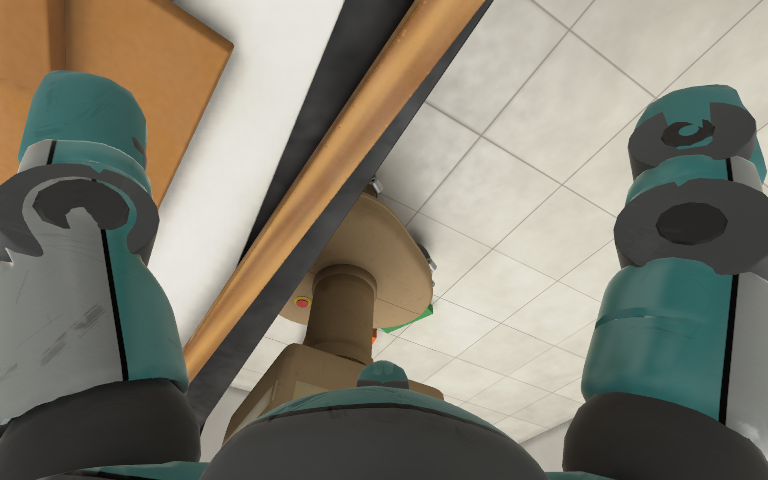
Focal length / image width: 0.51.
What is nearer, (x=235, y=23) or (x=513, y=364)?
(x=235, y=23)

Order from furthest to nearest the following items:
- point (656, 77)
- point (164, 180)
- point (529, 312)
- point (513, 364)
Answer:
point (513, 364)
point (529, 312)
point (656, 77)
point (164, 180)

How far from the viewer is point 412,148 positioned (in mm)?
1105

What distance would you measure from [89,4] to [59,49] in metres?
0.030

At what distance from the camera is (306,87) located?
0.245 metres

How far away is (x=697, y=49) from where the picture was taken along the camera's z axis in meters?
0.922

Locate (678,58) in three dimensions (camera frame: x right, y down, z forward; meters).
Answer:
(0.679, -0.419, 0.936)

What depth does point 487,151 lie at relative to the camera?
1107 millimetres

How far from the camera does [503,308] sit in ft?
5.128

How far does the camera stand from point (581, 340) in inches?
66.81

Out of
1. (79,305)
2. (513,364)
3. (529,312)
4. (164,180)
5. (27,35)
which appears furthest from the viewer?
(513,364)

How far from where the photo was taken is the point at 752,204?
6.5 centimetres

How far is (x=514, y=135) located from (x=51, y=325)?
3.700ft

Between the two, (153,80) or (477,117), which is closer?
(153,80)

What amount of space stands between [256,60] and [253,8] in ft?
0.089

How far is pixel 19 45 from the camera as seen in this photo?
0.203 meters

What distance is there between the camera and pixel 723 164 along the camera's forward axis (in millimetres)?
74

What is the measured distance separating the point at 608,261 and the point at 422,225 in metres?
0.660

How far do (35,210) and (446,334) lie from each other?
5.574 feet

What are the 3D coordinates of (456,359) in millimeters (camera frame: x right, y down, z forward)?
(324, 534, 1812)

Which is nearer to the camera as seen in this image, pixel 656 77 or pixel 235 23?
pixel 235 23

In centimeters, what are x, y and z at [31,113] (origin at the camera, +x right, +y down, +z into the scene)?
(-7.2, -2.6, 8.3)
